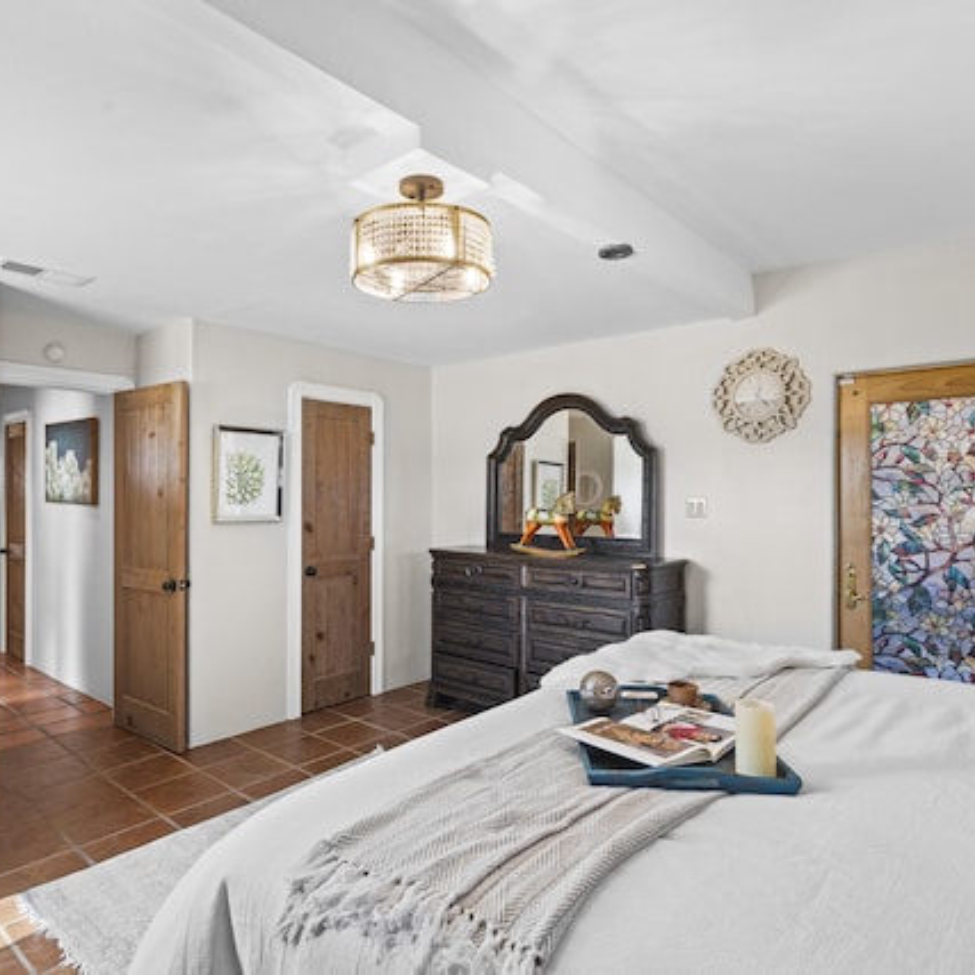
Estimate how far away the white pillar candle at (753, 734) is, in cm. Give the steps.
Endpoints: (756, 700), (756, 777)
Physical size ~ 15.8 cm
Size in the image = 777 - 700 = 77 px
Focal length ~ 720 px
Distance = focal length * physical size / size in the image = 720 * 15.8 / 77 = 147.7 cm
